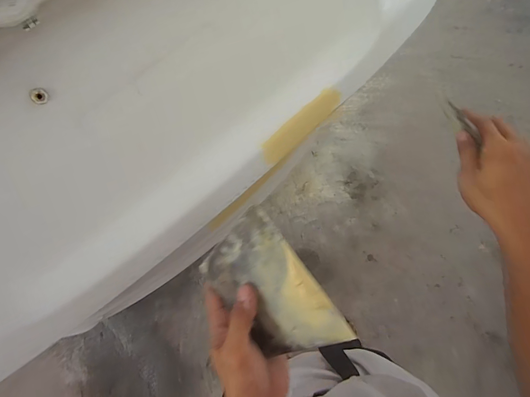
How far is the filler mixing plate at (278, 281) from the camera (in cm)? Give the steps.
Edges: (248, 209), (348, 341)
Physical size ≈ 15.5 cm
Apparent size = √((348 - 248)² + (341 - 209)²) = 166 px
Focal length ≈ 340 px
Depth = focal length · physical size / apparent size = 340 · 15.5 / 166 = 31.7 cm
